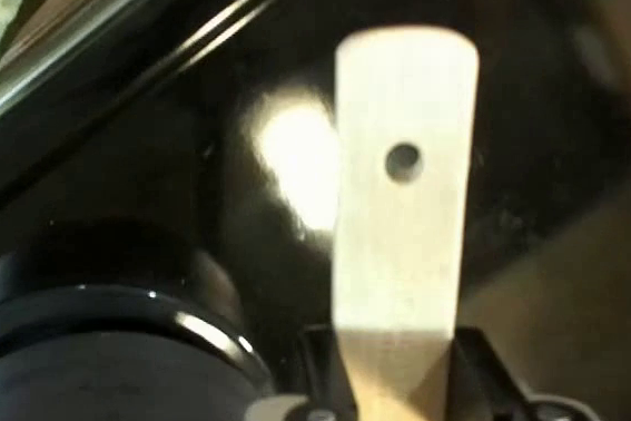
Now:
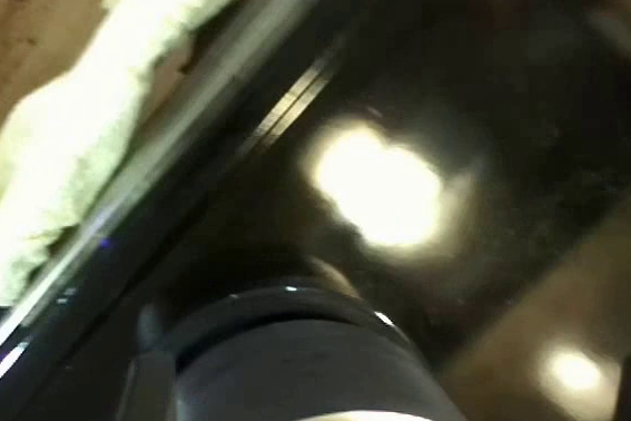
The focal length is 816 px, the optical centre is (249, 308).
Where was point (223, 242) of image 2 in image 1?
[61, 222]
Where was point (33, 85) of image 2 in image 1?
out of view
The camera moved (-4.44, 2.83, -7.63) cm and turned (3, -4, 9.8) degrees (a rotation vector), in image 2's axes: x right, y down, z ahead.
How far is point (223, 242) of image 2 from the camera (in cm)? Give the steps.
In image 1: (61, 222)
Lens distortion: small
Corrected for the turn = (61, 222) rotated by (-3, 4, -9.8) degrees = (112, 294)
Disparity in x = 112 - 223 = -111 px
Pixels from centre = 112 - 249 = -137 px
Depth = (focal length × move right - pixels from centre × move ahead) / disparity = (816 × (-4.44) - (-137) × (-7.63)) / (-111) = (-3623.04 - 1045.31) / (-111) = -4668.35 / (-111) = 42.1 cm
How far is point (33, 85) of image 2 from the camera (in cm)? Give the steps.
In image 1: out of view, so can't triangulate
Depth ≈ 125.7 cm
